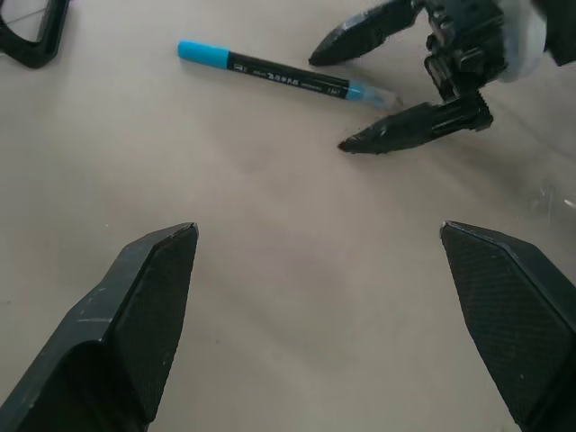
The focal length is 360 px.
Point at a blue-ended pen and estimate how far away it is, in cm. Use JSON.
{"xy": [283, 78], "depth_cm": 22.6}
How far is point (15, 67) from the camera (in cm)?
19.3
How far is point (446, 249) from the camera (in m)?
0.10
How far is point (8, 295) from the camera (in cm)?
14.0
